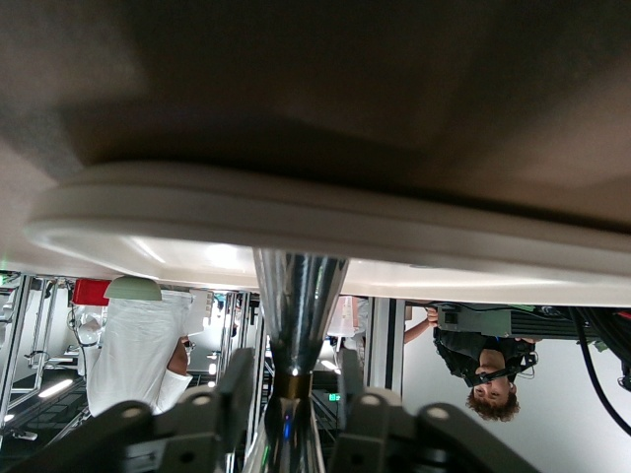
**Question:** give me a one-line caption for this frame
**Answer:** An upside-down wrist camera view of a gripper at a shiny metal object, with people in the background.

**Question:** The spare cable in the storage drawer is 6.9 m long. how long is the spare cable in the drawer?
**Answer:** 6.9 m

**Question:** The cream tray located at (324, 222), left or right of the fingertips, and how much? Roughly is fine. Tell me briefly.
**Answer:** Around 1 centimetre to the right.

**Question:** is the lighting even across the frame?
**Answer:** No, the surface along the top is in dark shadow while the background is much brighter.

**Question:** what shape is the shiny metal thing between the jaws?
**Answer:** Narrow in the middle, flaring toward both ends

